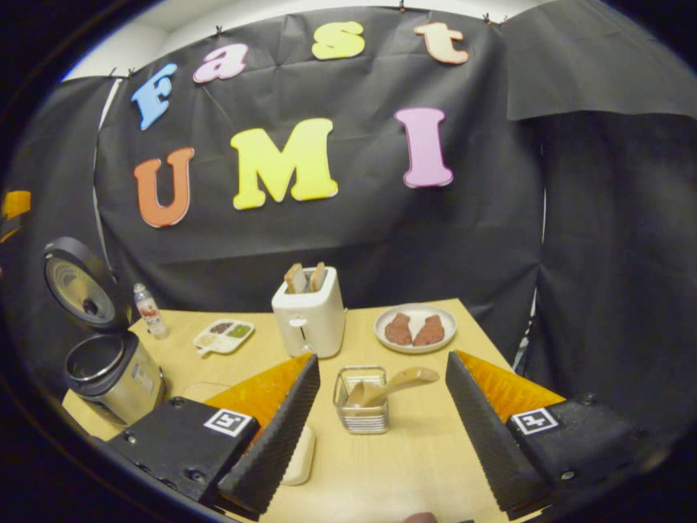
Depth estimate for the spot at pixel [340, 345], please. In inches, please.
I'd say 22.8 in.
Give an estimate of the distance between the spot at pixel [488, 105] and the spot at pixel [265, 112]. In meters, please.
Somewhere around 0.802 m.
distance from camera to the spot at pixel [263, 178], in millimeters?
Depth: 791 mm.
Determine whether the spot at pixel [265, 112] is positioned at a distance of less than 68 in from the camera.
yes
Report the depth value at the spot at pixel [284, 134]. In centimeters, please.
Maybe 75.3 cm.
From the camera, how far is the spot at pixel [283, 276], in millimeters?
The camera is 869 mm from the spot at pixel [283, 276].
